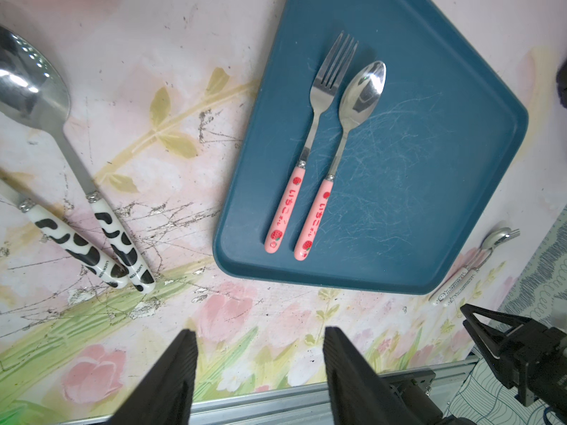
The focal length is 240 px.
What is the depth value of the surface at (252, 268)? 24.0 cm
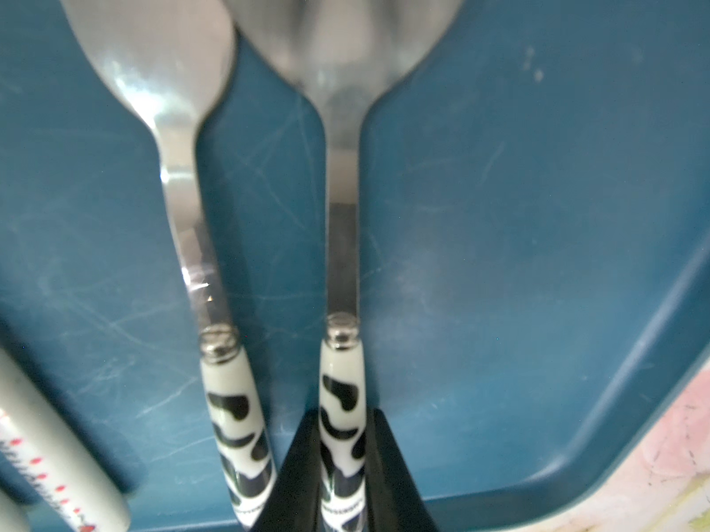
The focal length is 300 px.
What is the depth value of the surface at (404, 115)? 5.1 cm
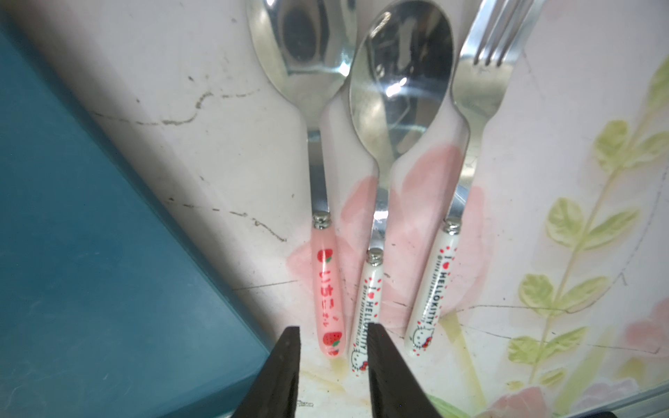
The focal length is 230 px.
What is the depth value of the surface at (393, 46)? 8.4 cm
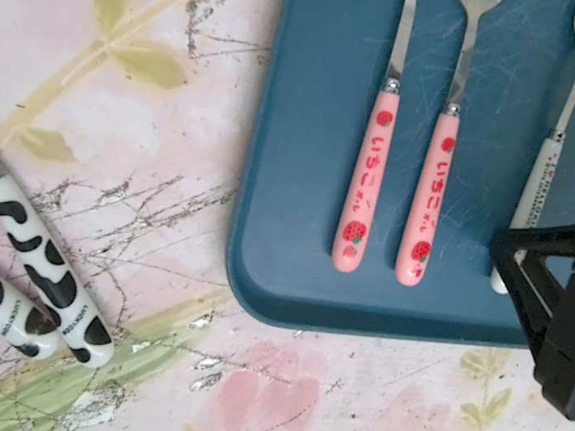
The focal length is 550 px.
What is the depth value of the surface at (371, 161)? 24.6 cm
